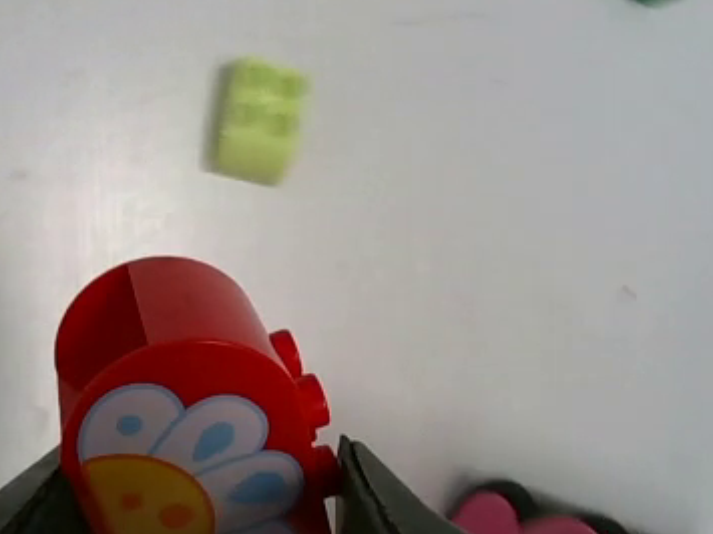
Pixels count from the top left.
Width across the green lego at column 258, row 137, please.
1.3 in
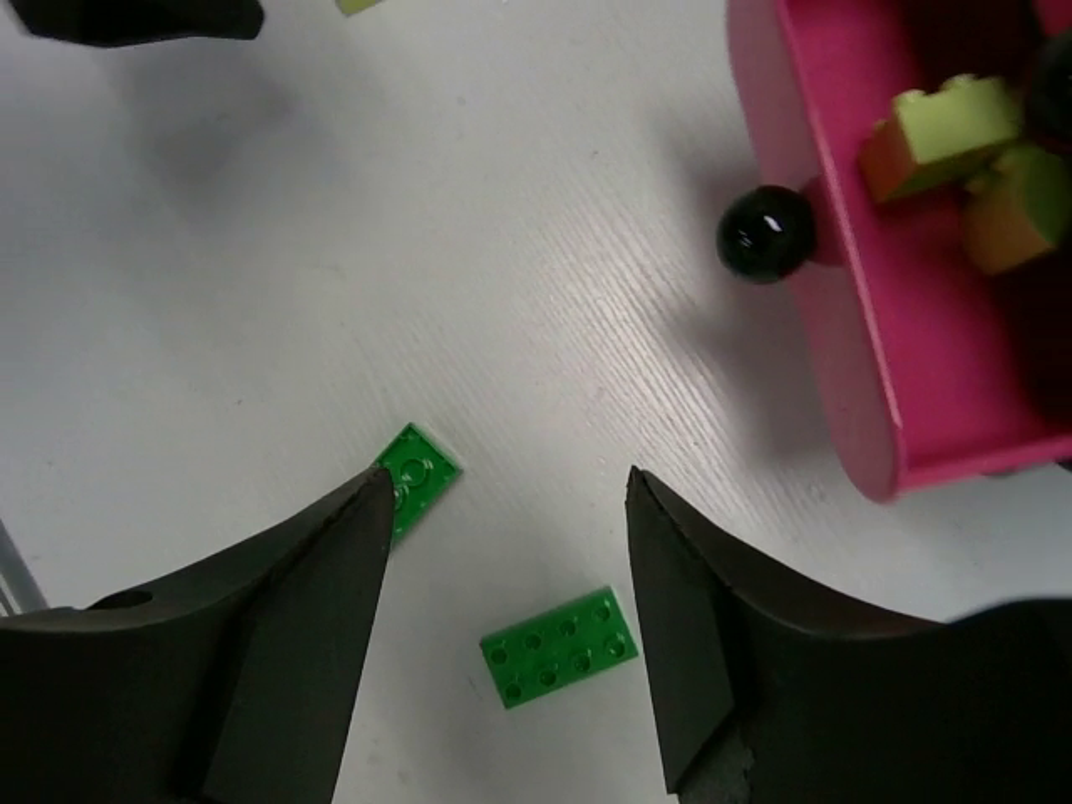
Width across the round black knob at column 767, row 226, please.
1.1 in
